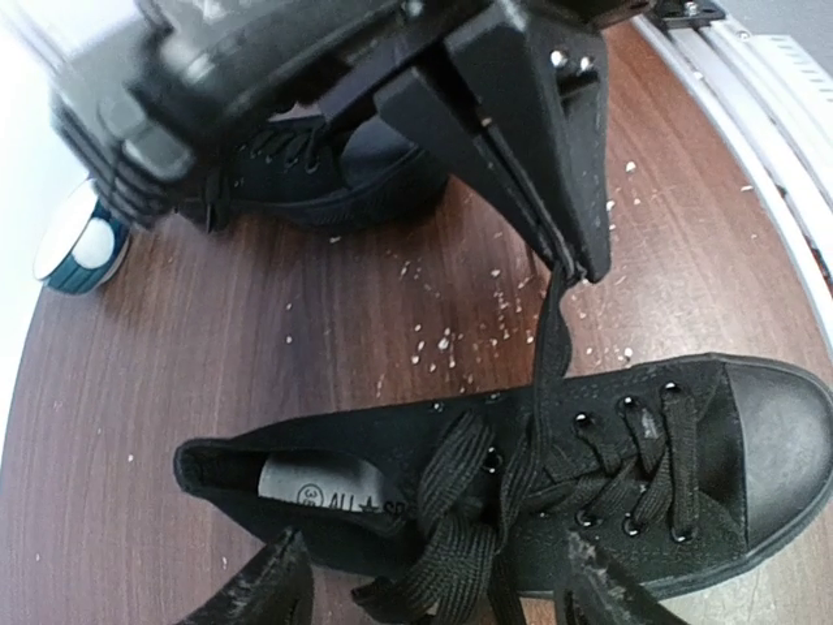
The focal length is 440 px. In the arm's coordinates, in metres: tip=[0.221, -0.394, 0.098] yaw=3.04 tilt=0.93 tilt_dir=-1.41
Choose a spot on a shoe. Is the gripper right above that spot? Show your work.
Shoe: pixel (690, 465)
Going straight down, the gripper lands at: (432, 552)
Offset right in the image: about 0.070 m
Offset up in the image: about 0.019 m
Image right, in the arm's axes = (cos(yaw), sin(yaw)) = (cos(3.04), sin(3.04)) = (-0.995, 0.101)
Image up, in the arm's axes = (-sin(yaw), cos(yaw)) = (-0.101, -0.995)
Move = offset right * image right + offset up * image up = 0.070 * (-0.995, 0.101) + 0.019 * (-0.101, -0.995) = (-0.072, -0.012) m
Goal = tip + move = (0.221, -0.394) + (-0.072, -0.012) = (0.149, -0.406) m
Distance to move = sqrt((-0.072)^2 + (-0.012)^2) = 0.073 m
Lined up (within 0.02 m)? 0.073 >= 0.02, so no
